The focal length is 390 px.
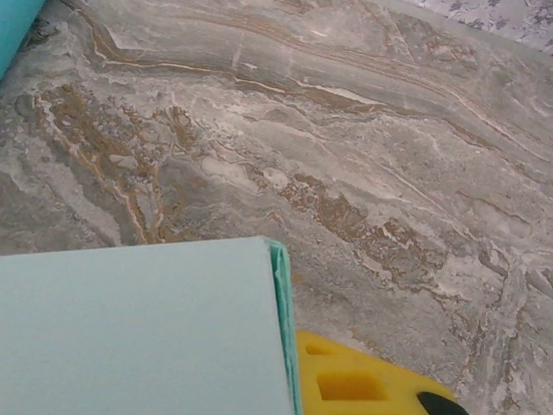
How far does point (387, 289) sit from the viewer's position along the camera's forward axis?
0.250 meters

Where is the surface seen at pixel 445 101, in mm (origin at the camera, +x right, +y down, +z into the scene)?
(140, -88, 323)

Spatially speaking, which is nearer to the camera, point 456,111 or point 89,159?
point 89,159

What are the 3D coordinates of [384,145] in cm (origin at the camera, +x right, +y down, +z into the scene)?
(7.9, -4.6, 28.9)

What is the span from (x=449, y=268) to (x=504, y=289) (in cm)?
4.5

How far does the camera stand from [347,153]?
0.911 feet

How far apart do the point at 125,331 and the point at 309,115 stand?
24.4cm

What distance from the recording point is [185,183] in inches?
9.32

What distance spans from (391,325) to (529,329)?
107mm

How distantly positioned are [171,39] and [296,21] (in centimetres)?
10.1

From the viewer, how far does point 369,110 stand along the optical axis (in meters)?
0.297

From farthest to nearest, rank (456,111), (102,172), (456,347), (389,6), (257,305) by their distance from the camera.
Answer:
(389,6) > (456,111) > (456,347) > (102,172) > (257,305)

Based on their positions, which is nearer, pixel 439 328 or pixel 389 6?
pixel 439 328

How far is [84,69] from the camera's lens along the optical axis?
24.4 centimetres

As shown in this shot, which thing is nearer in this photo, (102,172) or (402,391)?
(402,391)

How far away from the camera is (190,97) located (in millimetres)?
258

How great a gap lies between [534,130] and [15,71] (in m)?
0.399

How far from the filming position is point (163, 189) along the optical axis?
9.12 inches

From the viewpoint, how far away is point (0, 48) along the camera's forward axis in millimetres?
209

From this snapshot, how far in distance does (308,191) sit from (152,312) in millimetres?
207

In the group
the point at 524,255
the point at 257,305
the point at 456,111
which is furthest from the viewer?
the point at 456,111

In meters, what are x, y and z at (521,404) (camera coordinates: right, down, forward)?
(0.154, 0.124, 0.248)

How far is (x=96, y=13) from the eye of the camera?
26.1cm
